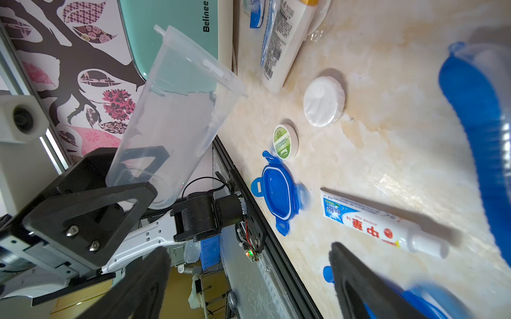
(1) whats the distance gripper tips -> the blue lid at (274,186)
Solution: ~210 mm
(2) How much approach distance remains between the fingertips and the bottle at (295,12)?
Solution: ~135 mm
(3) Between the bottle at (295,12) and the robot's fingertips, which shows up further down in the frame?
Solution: the robot's fingertips
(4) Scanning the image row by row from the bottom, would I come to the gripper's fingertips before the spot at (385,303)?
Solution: no
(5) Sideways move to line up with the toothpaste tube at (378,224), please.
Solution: right by 98 mm
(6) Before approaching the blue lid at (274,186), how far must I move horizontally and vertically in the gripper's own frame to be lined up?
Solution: right by 40 mm, down by 93 mm
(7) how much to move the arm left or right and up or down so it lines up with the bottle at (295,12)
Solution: right by 40 mm, up by 122 mm
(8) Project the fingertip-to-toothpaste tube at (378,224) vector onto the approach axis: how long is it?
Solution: ~37 mm
